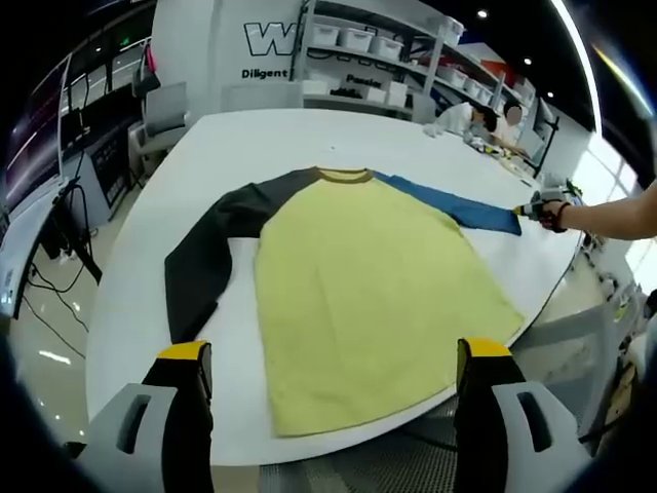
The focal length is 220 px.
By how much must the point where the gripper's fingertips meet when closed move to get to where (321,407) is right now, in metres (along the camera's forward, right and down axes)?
(0.030, -0.008, 0.091)

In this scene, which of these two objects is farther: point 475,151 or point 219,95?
point 219,95

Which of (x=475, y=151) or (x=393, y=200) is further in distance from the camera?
(x=475, y=151)

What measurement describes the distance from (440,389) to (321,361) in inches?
5.21

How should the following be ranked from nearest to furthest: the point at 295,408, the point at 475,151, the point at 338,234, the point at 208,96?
the point at 295,408 → the point at 338,234 → the point at 475,151 → the point at 208,96

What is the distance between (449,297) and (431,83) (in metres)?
2.769

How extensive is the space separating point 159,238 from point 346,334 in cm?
29.9

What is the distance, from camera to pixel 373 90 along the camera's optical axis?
1959mm

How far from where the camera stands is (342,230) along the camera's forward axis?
0.315 m

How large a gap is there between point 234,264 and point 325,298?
120 mm

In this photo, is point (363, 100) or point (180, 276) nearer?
point (180, 276)

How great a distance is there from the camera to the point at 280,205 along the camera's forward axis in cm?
33.1

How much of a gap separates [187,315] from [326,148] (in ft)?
1.694

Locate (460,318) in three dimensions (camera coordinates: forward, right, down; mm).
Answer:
(237, 164, 93)

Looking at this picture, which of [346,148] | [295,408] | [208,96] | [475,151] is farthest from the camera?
[208,96]

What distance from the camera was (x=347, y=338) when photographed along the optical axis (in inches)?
8.18

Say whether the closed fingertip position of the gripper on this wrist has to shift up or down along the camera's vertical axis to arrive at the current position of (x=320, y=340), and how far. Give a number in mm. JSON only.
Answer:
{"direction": "down", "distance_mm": 42}

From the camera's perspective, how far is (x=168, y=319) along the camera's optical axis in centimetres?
17.5

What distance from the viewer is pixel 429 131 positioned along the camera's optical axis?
0.968 meters

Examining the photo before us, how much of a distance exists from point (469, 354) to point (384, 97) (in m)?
2.694

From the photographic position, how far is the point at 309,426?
0.139 m

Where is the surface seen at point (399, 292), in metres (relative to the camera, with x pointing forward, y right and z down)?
(0.257, 0.082, 0.056)

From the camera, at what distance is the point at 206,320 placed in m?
0.194

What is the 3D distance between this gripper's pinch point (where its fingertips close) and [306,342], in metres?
0.090

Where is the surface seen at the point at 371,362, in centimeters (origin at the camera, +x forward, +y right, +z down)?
(19.2, 3.7, 11.3)

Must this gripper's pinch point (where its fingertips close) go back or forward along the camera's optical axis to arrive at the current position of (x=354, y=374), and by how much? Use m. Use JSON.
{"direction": "forward", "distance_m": 0.057}

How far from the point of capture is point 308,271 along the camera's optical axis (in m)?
0.259
